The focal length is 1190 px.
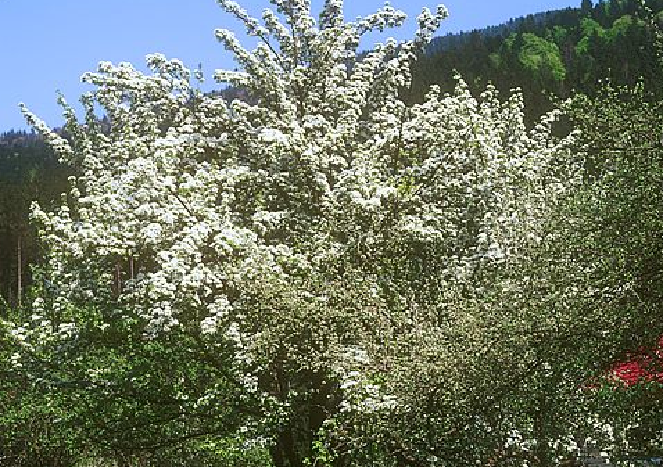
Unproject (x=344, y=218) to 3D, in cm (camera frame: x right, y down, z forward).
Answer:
(26, -30, 2324)

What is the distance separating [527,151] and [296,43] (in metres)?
5.49

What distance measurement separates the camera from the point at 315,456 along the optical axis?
22.4m

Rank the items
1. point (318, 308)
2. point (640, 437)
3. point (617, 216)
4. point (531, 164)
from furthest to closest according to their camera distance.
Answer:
point (531, 164) → point (318, 308) → point (640, 437) → point (617, 216)

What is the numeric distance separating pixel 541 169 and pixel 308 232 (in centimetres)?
526

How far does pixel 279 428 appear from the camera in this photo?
22411mm

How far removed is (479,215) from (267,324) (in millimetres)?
5030

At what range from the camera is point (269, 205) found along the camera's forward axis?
24.6 meters

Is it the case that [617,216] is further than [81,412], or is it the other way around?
[81,412]

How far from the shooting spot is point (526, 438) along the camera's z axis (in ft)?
61.4

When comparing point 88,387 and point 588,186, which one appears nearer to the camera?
point 588,186

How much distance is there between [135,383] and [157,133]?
17.4ft

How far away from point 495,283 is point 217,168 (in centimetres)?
688

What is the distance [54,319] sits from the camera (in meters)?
24.7

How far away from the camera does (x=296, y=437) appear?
24.5m

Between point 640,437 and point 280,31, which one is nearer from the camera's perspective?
point 640,437

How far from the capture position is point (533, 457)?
1904 cm

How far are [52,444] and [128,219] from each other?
37.2ft

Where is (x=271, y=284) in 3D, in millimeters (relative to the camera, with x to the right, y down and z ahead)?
(-1084, 922, 21380)

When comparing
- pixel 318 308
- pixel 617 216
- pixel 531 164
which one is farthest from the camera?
pixel 531 164

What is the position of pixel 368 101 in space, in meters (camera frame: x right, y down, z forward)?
(0.79, -2.85, 25.92)

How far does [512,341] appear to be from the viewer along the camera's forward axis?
16.4 metres

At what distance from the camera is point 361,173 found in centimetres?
2326
